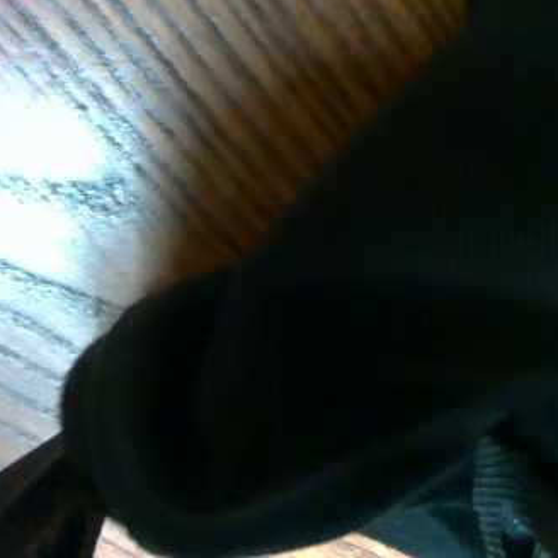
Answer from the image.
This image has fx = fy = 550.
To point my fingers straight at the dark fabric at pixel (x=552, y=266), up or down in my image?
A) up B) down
A)
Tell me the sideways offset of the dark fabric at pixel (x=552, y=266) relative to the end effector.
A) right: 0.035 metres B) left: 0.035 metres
A)
